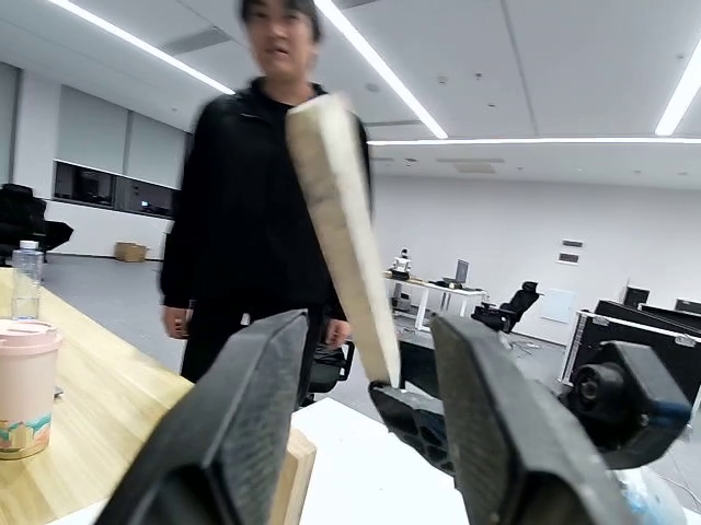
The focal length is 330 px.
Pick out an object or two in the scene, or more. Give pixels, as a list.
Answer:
- tilted leg (338,240)

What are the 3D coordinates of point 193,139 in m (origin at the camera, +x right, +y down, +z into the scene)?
(-0.437, -0.387, 0.869)

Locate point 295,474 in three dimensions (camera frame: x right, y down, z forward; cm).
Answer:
(-3.6, 10.4, 18.5)

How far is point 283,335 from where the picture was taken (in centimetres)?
7.8

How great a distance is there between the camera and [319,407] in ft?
2.37

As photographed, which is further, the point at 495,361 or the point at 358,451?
the point at 358,451

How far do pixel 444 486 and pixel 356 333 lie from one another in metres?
0.51

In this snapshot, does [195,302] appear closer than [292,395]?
No

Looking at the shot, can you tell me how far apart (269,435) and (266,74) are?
1.02 meters

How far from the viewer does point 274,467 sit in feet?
0.23

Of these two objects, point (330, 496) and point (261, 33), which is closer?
point (330, 496)

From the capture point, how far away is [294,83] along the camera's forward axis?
87.9 cm

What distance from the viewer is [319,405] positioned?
28.95 inches

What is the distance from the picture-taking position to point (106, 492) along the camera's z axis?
435 mm

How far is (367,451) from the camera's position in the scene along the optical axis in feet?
1.97

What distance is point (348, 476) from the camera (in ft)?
1.74

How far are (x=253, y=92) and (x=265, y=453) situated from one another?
3.319ft
